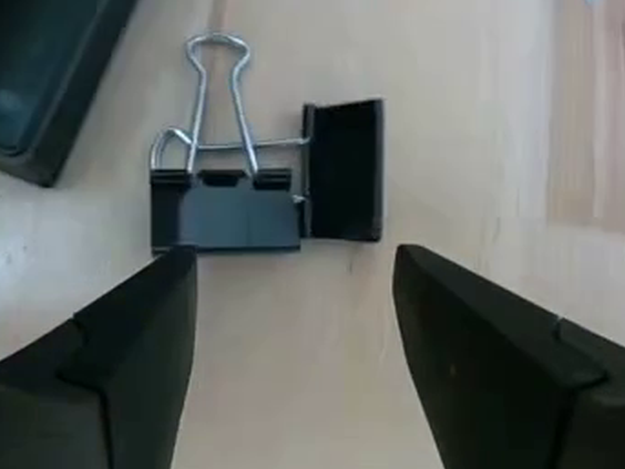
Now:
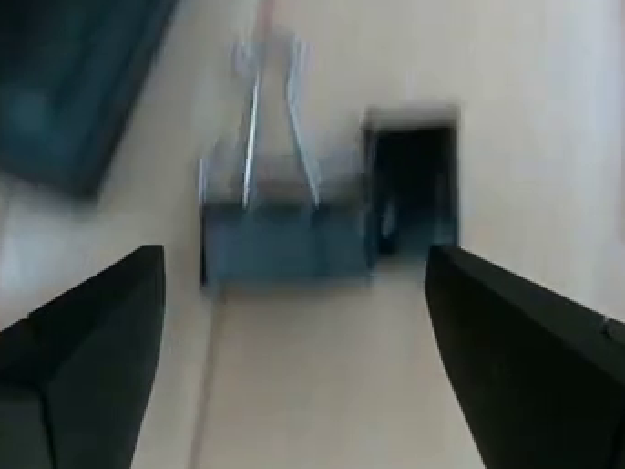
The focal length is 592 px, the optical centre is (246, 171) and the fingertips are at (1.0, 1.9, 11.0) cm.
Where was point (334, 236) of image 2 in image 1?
[268, 205]
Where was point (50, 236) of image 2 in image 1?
[16, 222]
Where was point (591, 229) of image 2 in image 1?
[518, 206]
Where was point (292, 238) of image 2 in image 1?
[232, 206]
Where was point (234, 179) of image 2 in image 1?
[182, 157]
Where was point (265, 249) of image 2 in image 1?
[205, 219]
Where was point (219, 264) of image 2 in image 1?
[164, 235]
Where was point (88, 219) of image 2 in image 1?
[50, 205]
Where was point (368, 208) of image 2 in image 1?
[304, 176]
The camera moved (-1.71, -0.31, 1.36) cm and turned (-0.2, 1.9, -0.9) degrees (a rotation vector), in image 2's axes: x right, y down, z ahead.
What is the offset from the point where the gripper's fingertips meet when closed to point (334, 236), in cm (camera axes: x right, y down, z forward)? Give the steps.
Match in image 1: (268, 205)
Lens distortion: small
With the camera's turn undone = (268, 205) rotated by (0.2, -1.9, 0.9) degrees = (248, 203)
Parallax in x = 248 − 334 = -86 px
Pixels from centre = 248 − 246 = 2 px
Depth = (focal length × move right − pixels from centre × move ahead) / parallax = (592 × (-1.71) − 2 × 1.36) / (-86) = (-1012.32 − 2.72) / (-86) = -1015.04 / (-86) = 11.8 cm
Right of the camera = (x − centre x) × depth / focal length = (334 − 246) × 11.8 / 592 = 1.8 cm
Down from the camera = (y − centre y) × depth / focal length = (236 − 171) × 11.8 / 592 = 1.3 cm
Offset = (right, down, depth) − fingertips = (1.8, 1.3, 11.8) − (1.0, 1.9, 11.0) = (0.8, -0.6, 0.8) cm
Is that point where the fingertips would close? maybe
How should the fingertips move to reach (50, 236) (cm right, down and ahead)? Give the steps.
Match in image 1: (16, 222)
Lens distortion: small
With the camera's turn undone = (16, 222) rotated by (0.2, -1.9, 0.9) degrees = (-8, 217)
Parallax in x = -8 − 50 = -58 px
Pixels from centre = -8 − 246 = -254 px
Depth = (focal length × move right − pixels from centre × move ahead) / parallax = (592 × (-1.71) − (-254) × 1.36) / (-58) = (-1012.32 − (-345.44)) / (-58) = -666.88 / (-58) = 11.5 cm
Right of the camera = (x − centre x) × depth / focal length = (50 − 246) × 11.5 / 592 = -3.8 cm
Down from the camera = (y − centre y) × depth / focal length = (236 − 171) × 11.5 / 592 = 1.3 cm
Offset = (right, down, depth) − fingertips = (-3.8, 1.3, 11.5) − (1.0, 1.9, 11.0) = (-4.8, -0.6, 0.5) cm
Is that point where the fingertips would close? maybe
